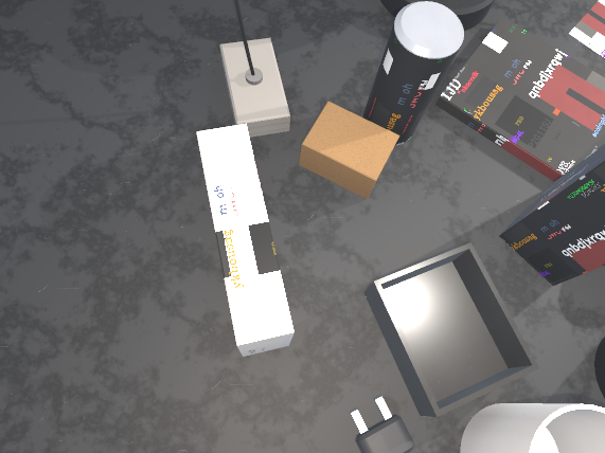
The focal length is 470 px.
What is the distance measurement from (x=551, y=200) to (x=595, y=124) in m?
0.177

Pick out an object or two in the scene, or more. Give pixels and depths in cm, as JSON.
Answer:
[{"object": "can", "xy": [413, 66], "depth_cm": 35.5}, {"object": "tray", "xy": [448, 330], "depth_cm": 40.3}, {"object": "charger", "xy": [383, 437], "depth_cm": 35.2}, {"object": "box", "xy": [245, 241], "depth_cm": 33.4}]

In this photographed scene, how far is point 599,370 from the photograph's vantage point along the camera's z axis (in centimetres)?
39.7

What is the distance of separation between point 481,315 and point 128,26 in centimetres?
44.9

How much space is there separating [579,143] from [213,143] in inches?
14.08

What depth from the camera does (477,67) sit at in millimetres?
489

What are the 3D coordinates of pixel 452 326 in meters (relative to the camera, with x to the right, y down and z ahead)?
(0.130, 0.086, 0.404)

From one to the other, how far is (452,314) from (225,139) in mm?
243

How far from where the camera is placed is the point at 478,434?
0.351 meters

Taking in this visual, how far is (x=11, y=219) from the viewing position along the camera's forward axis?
1.356ft

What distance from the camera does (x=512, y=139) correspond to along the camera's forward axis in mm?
461

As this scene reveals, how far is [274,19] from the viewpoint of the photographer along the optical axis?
20.10 inches

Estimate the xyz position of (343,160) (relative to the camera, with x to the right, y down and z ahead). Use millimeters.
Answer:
(36, -58, 411)

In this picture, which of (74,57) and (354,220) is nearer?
(354,220)

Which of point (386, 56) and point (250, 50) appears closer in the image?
point (386, 56)

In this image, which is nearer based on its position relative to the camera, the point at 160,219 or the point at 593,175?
the point at 593,175

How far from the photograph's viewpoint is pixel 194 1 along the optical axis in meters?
0.511

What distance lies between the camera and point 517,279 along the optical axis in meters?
0.426
